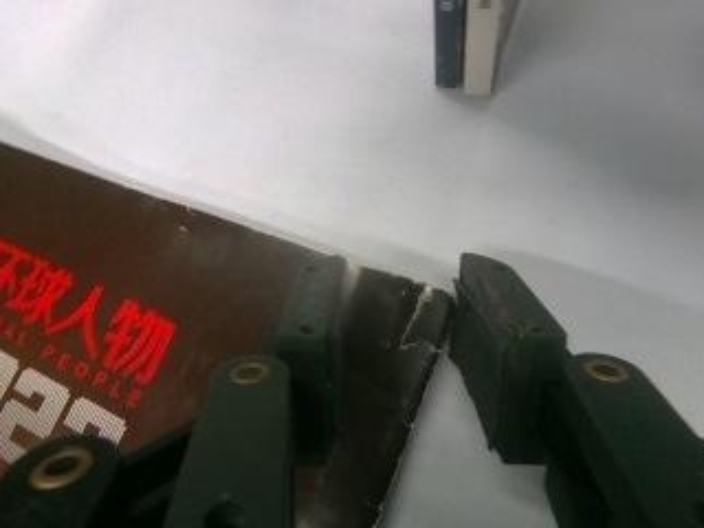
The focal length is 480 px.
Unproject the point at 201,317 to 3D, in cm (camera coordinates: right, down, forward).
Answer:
(-4.0, 1.4, 12.7)

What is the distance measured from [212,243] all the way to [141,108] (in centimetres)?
6.7

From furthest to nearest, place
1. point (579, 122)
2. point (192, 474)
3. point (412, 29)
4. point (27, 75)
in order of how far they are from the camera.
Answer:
point (27, 75) > point (412, 29) > point (579, 122) > point (192, 474)

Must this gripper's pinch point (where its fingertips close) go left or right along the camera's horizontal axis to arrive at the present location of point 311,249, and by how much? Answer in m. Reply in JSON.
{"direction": "left", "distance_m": 0.021}

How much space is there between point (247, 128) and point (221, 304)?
0.060 m

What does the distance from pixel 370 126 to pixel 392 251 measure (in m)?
0.040

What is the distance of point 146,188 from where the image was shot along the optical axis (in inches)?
6.00

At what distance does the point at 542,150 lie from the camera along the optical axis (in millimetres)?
122

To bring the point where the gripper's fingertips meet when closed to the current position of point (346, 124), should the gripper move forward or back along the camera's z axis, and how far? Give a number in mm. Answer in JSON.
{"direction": "forward", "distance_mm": 28}

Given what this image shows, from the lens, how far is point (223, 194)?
0.470 ft

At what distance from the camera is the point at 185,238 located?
0.136 meters

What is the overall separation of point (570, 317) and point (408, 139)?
0.063m

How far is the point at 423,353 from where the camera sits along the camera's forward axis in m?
0.093

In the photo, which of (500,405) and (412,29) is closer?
(500,405)

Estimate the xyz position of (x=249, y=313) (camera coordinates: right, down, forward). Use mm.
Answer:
(-23, 11, 106)

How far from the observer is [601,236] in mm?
111

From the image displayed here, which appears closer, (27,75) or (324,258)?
(324,258)

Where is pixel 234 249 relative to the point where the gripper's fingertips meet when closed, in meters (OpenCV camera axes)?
(-0.042, -0.013, 0.018)

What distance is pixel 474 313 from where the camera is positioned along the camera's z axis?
84mm

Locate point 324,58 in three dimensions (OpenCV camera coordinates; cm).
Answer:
(-0.9, -6.5, 15.1)

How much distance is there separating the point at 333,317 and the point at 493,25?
77mm

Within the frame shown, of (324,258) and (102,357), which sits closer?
(324,258)

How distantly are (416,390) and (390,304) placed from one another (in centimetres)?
2.1

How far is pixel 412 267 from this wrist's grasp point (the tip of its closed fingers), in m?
0.012

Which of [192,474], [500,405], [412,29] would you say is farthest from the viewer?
[412,29]

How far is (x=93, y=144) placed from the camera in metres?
0.166

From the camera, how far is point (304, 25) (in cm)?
15.8
